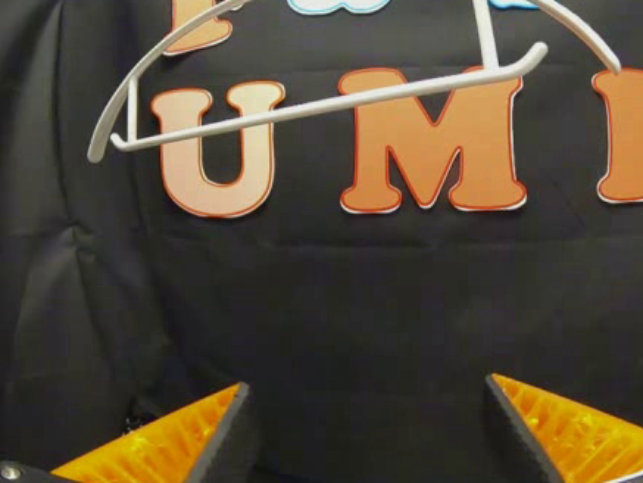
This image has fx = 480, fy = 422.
The camera depth at the spot at column 300, row 217 is 1005 millimeters.
In this image, the depth of the spot at column 144, row 292 is roughly 1130 millimeters.
A straight line from the spot at column 89, row 27 to the spot at column 262, row 72 would be 510 millimeters long.
In camera coordinates, the spot at column 30, row 21 has a depth of 915 millimeters.
In this photo, of the spot at column 439, row 424 and the spot at column 158, row 118, the one closer to the camera is the spot at column 439, row 424.
The picture puts the spot at column 89, row 27 at a depth of 1002 millimeters.
The spot at column 262, row 72 sits 1026 millimeters from the camera.
